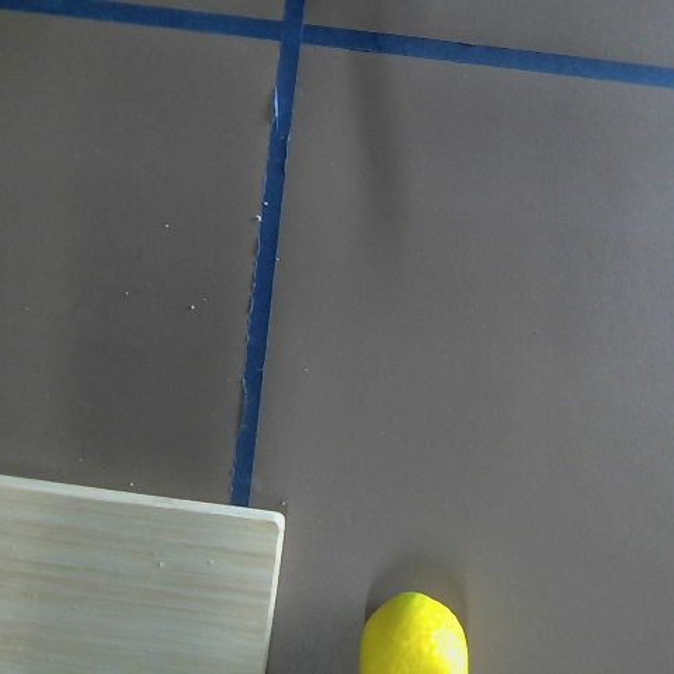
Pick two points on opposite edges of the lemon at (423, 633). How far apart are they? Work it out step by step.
Actual span ≈ 4.7 cm
Edges: (364, 633), (464, 633)
Span in the image = 464 − 364 = 100 px
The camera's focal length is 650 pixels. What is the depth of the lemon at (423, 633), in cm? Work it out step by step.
Distance from the camera = focal length × actual span / span in the image = 650 × 4.7 / 100 = 30.6 cm
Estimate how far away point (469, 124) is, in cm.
33.4
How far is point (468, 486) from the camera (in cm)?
33.5
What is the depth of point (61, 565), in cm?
31.7
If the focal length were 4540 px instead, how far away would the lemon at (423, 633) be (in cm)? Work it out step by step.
Distance from the camera = focal length × actual span / span in the image = 4540 × 4.7 / 100 = 213.4 cm
